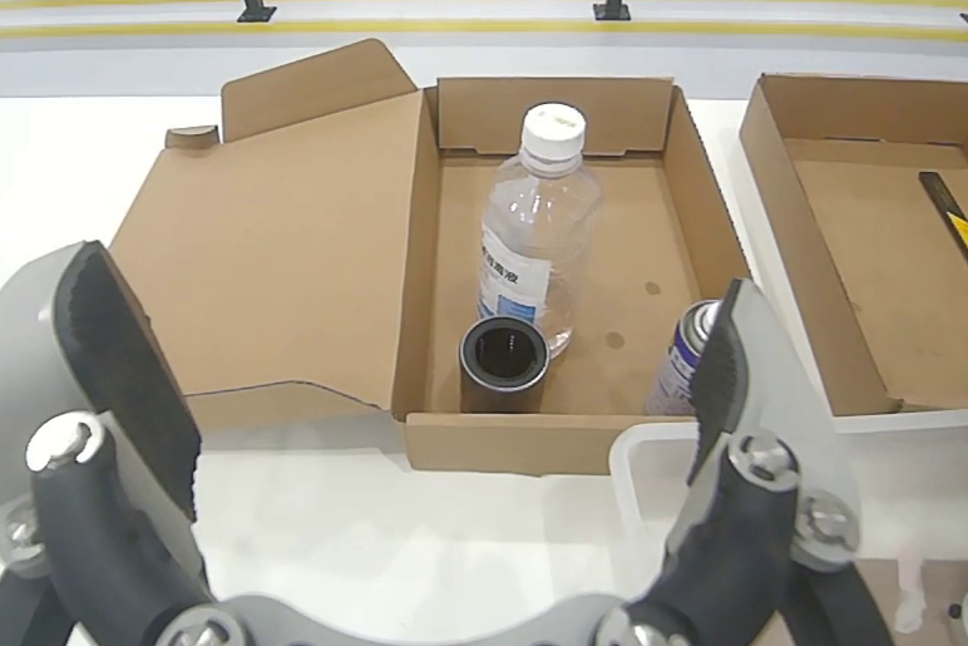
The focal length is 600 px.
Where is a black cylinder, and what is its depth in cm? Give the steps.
Location: (502, 363)
Edges: (504, 316), (504, 413)
Size in pixels = 413 - 316 = 97 px
Actual size ≈ 5.5 cm
Depth = focal length * actual size / size in pixels = 600 * 5.5 / 97 = 34.0 cm
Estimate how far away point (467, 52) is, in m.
2.198
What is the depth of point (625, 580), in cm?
32.1
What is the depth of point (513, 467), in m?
0.354
